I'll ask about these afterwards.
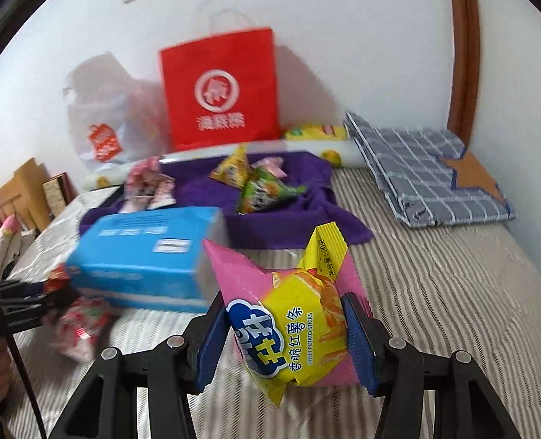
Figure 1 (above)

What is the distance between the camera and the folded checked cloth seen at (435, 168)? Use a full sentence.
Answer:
Looking through the camera, the folded checked cloth seen at (435, 168) is about 333 mm away.
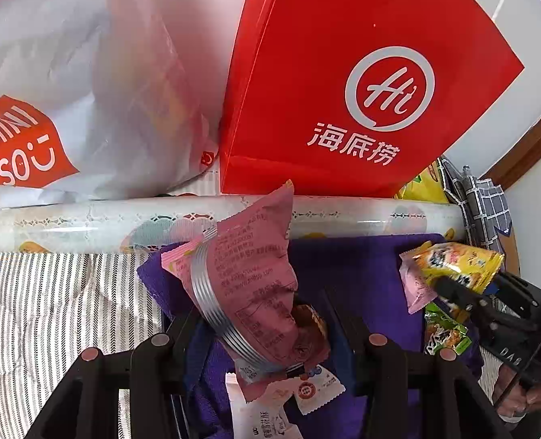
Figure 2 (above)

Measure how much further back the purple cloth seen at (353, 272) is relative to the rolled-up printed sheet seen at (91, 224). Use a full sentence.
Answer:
The distance from the camera to the purple cloth seen at (353, 272) exceeds that to the rolled-up printed sheet seen at (91, 224) by 84 mm.
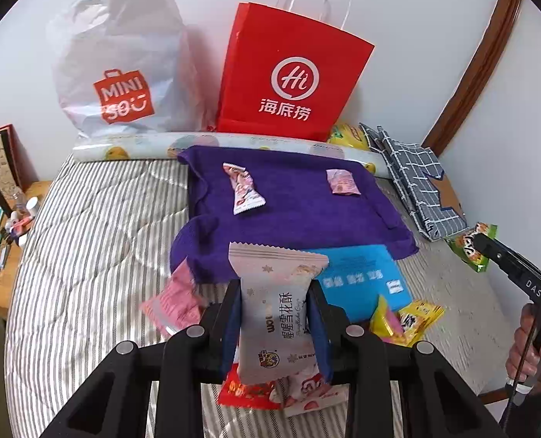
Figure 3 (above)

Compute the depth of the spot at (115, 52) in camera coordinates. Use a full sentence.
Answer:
Relative to the camera, the spot at (115, 52) sits at a depth of 206 mm.
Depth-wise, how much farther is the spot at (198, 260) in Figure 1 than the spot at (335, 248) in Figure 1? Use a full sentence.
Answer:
The front-to-back separation from the spot at (335, 248) in Figure 1 back to the spot at (198, 260) in Figure 1 is 33 mm.
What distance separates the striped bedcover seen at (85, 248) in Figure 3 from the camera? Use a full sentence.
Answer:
The distance between the lens and the striped bedcover seen at (85, 248) in Figure 3 is 223 mm.
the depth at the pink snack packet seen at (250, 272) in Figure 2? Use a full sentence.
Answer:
Relative to the camera, the pink snack packet seen at (250, 272) in Figure 2 sits at a depth of 88 mm.
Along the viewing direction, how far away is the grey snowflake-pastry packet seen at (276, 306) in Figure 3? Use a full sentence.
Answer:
The estimated depth of the grey snowflake-pastry packet seen at (276, 306) in Figure 3 from the camera is 109 mm.
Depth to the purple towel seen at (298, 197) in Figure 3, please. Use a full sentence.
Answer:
The z-distance from the camera to the purple towel seen at (298, 197) in Figure 3 is 376 mm.
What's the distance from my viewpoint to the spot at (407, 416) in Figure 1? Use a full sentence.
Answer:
The z-distance from the camera to the spot at (407, 416) in Figure 1 is 36 mm.
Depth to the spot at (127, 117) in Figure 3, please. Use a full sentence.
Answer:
Looking through the camera, the spot at (127, 117) in Figure 3 is about 302 mm away.
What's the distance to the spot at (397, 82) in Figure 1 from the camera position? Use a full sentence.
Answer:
The spot at (397, 82) in Figure 1 sits 437 mm from the camera.
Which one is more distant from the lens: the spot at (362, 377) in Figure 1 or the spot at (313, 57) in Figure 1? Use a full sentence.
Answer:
Measured from the camera, the farther of the spot at (362, 377) in Figure 1 and the spot at (313, 57) in Figure 1 is the spot at (313, 57) in Figure 1.
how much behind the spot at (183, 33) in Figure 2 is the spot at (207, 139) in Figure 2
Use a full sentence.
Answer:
The spot at (207, 139) in Figure 2 is farther from the camera than the spot at (183, 33) in Figure 2 by 84 mm.
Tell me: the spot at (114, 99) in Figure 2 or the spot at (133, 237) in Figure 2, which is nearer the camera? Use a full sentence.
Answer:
Comparing the spot at (114, 99) in Figure 2 and the spot at (133, 237) in Figure 2, the smaller distance from the camera belongs to the spot at (114, 99) in Figure 2.
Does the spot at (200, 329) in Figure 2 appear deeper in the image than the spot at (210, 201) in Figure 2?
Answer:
Nope.
